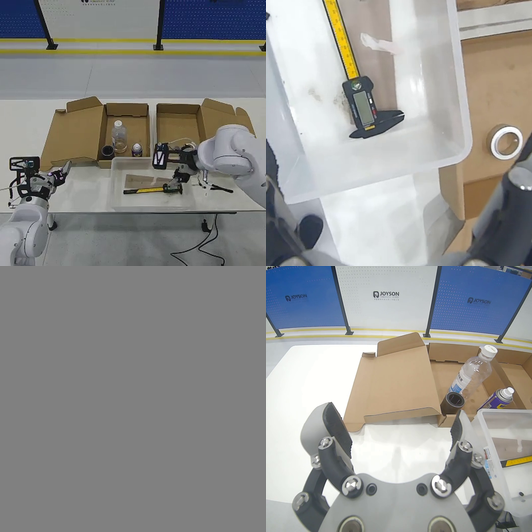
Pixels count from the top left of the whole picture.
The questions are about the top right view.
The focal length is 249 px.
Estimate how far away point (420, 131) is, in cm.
32.2
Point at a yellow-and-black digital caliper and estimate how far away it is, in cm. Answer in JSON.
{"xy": [338, 18], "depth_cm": 27.6}
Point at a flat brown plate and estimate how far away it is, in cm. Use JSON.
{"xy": [370, 0], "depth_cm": 28.4}
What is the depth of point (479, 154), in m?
0.355
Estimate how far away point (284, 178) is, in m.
0.247
